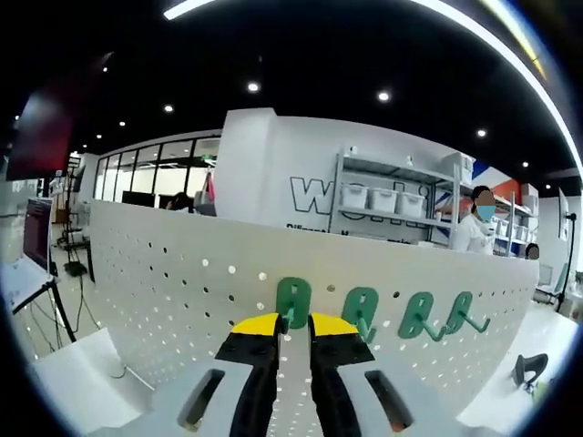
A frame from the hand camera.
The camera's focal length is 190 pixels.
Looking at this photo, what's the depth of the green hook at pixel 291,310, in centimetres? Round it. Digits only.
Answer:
13
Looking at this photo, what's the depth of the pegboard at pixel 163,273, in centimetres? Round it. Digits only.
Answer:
16
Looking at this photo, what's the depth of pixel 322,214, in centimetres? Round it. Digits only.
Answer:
254
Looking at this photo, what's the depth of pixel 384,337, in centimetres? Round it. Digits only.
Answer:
13
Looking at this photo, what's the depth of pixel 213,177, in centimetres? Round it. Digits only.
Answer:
245
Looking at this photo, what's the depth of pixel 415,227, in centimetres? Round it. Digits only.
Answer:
234
